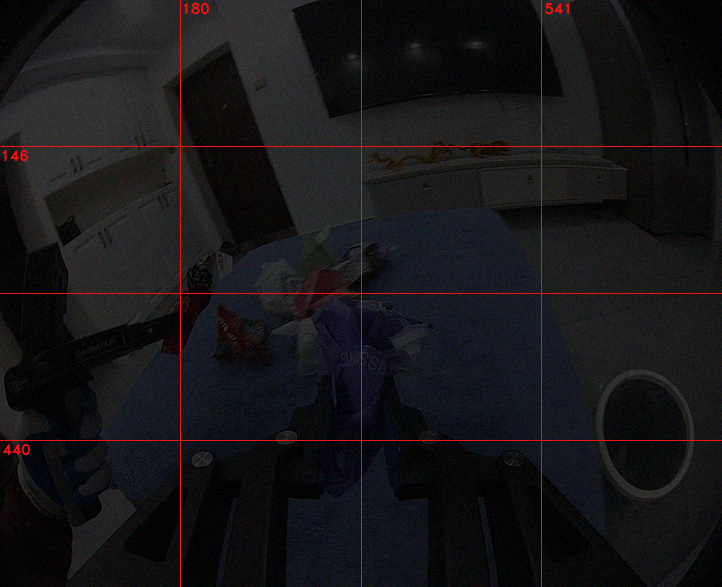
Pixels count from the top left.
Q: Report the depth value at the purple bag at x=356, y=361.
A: 105 mm
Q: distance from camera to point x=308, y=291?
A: 316 mm
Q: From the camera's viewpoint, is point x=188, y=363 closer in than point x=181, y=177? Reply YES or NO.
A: YES
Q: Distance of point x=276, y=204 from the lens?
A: 2352 mm
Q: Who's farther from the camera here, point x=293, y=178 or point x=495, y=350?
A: point x=293, y=178
